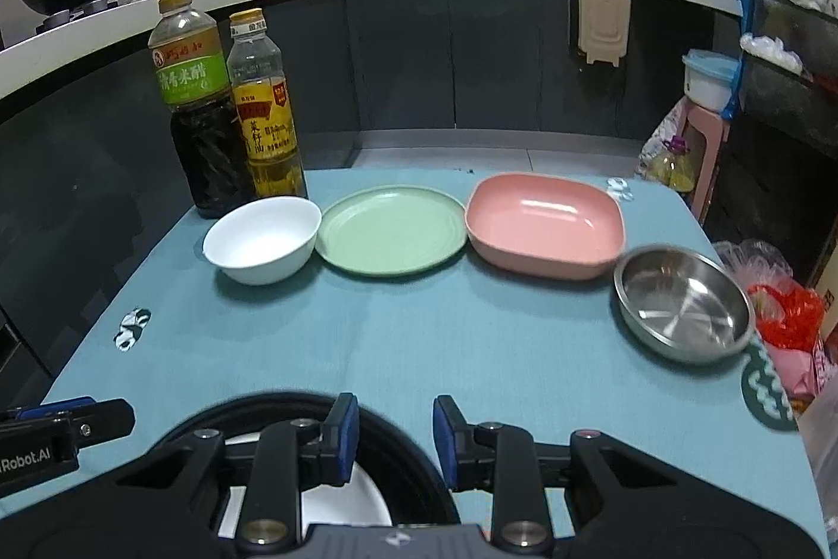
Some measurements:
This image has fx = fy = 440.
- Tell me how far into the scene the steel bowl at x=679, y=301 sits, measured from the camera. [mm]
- 316 millimeters.
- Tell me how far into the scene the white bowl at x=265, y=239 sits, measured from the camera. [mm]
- 406 millimeters.
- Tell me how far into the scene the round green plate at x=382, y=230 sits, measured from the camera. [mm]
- 420 millimeters.
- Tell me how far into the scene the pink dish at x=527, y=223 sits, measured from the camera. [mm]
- 411 millimeters.
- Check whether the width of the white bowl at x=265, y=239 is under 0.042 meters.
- No.
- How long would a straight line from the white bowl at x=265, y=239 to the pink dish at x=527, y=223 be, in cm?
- 25.1 centimeters.
